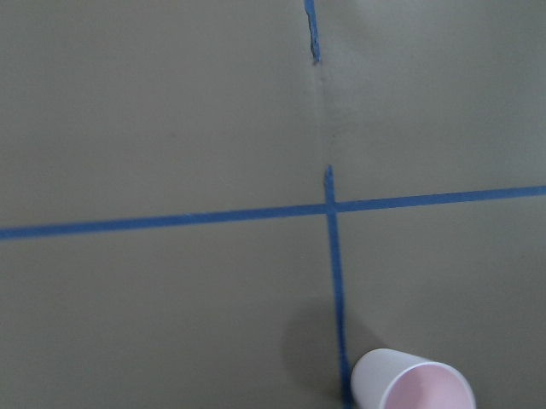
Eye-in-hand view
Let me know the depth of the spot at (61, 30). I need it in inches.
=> 14.0
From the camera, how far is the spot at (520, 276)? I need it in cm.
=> 40.5
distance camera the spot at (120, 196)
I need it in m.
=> 0.348
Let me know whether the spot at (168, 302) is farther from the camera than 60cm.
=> No.
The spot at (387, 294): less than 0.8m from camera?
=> Yes.
